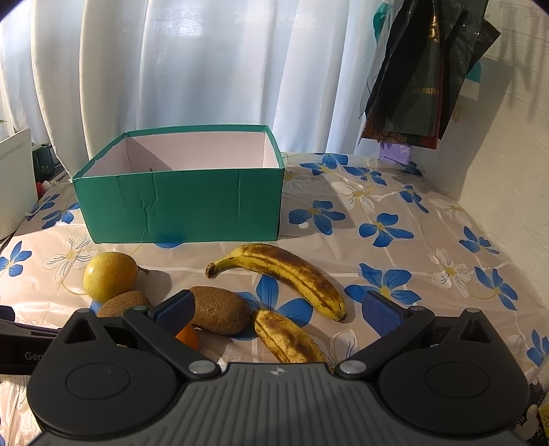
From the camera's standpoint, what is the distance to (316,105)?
22.89 inches

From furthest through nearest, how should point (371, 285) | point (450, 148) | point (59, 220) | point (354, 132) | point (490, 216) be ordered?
point (354, 132)
point (450, 148)
point (490, 216)
point (59, 220)
point (371, 285)

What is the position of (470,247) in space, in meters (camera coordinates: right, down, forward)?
(0.369, 0.030, 0.387)

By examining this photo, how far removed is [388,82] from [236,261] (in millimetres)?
388

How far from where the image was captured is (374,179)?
0.56m

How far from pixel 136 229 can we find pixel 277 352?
0.24m

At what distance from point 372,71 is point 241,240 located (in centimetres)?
42.1

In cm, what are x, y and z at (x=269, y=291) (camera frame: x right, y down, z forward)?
(-1.0, 6.9, 29.1)

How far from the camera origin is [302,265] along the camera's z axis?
0.940 feet

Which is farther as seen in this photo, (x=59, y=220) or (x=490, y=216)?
(x=490, y=216)

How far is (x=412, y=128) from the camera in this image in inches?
15.30

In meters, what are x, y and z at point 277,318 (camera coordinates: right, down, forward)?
(0.000, 0.081, 0.227)

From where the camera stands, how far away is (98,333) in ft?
0.20

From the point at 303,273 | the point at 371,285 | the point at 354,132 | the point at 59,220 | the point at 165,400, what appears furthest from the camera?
the point at 354,132

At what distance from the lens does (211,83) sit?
0.51 metres

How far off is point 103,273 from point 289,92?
21.78 inches

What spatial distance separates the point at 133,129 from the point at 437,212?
732 millimetres

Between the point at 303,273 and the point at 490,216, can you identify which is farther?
the point at 490,216

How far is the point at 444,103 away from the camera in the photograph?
13.65 inches

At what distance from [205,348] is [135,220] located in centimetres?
19.3

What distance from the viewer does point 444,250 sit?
37.5cm

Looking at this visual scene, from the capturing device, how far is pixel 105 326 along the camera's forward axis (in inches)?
2.77

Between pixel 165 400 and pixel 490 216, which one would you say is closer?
pixel 165 400
